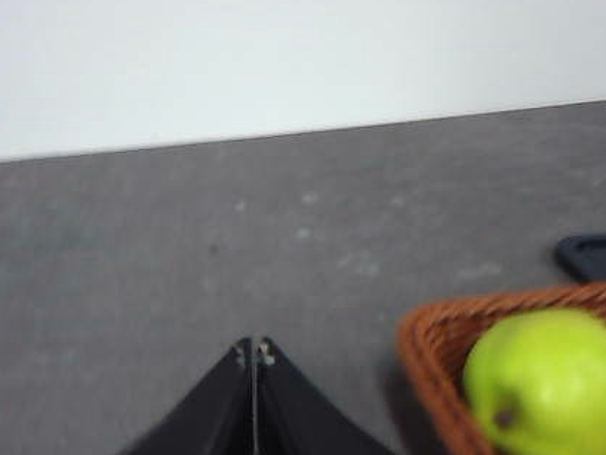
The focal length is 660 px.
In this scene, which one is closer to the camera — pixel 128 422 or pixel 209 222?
pixel 128 422

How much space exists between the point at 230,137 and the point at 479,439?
23.34 inches

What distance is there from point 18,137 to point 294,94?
1.076 ft

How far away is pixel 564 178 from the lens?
65.4 centimetres

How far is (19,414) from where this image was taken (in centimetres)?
37.0

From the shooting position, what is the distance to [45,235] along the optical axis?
1.884 ft

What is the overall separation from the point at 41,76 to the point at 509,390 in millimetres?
628

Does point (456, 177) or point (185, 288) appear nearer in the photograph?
point (185, 288)

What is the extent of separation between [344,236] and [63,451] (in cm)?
29.2

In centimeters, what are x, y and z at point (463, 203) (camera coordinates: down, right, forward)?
(-2.2, 14.5, 61.0)

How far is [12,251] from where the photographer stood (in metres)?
0.550

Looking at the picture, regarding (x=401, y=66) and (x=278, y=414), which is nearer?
(x=278, y=414)

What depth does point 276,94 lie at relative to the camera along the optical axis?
787 mm

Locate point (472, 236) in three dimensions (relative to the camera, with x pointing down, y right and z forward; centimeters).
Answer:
(0.8, 13.8, 55.3)

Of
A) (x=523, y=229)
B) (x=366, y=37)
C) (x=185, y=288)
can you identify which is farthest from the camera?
(x=366, y=37)

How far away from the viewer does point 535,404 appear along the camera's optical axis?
0.887 ft

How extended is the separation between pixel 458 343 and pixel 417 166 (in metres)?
0.377

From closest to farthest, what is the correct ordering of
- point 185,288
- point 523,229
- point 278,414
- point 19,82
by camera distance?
point 278,414
point 185,288
point 523,229
point 19,82

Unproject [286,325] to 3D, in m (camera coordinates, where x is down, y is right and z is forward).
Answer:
(0.066, -0.011, 0.444)

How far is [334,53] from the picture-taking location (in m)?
0.780

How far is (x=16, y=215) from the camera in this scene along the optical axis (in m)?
0.615

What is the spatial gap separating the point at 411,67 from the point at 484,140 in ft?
0.422

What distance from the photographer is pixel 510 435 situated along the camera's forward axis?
0.276 metres
